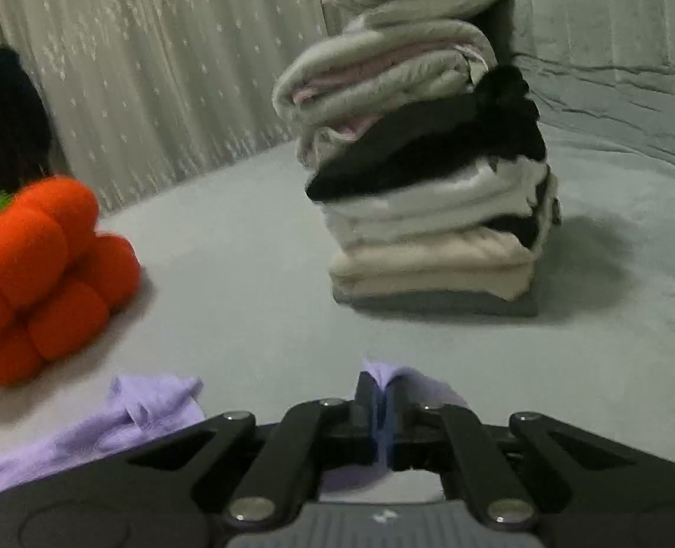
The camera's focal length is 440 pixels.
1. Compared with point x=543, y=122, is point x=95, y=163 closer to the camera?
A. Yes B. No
B.
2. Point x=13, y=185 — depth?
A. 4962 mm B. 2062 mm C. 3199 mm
B.
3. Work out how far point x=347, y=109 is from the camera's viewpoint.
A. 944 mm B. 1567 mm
A.
